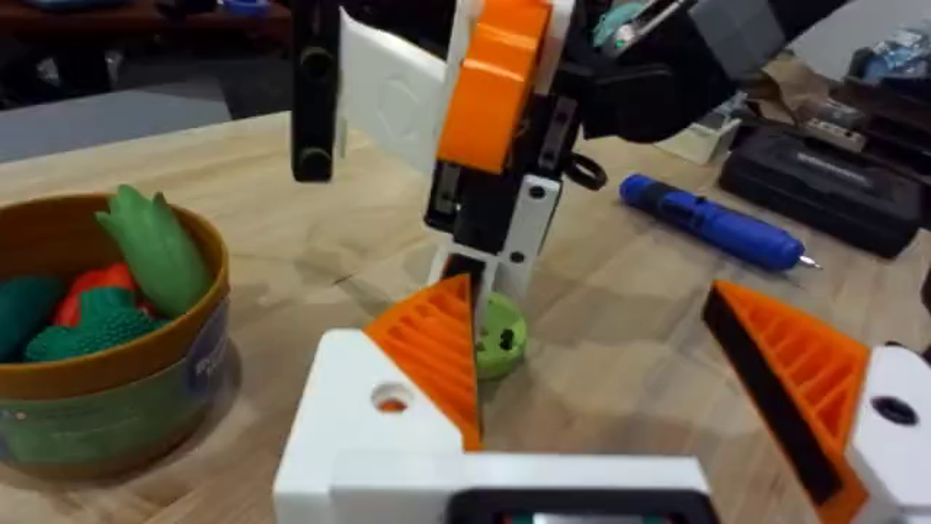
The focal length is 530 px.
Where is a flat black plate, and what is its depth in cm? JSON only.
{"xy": [314, 88], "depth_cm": 24.0}
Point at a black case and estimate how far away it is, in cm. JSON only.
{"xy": [829, 184], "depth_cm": 65.1}
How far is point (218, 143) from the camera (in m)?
0.582
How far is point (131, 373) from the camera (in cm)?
22.6
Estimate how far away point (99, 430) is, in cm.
23.3
